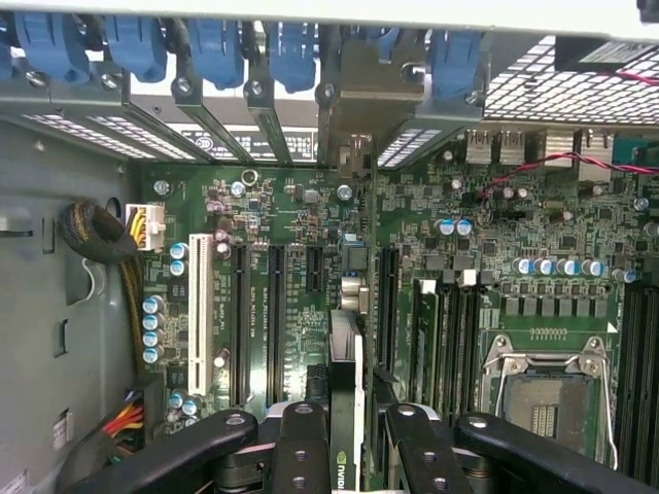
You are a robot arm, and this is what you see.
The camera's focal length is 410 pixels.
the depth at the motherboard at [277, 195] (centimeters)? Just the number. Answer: 22.4
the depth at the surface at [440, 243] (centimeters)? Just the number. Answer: 22.8
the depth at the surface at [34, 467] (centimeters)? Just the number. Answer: 15.2
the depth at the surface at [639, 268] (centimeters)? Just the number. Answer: 23.2
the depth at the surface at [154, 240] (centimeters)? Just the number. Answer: 20.8
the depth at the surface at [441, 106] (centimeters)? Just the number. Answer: 11.5
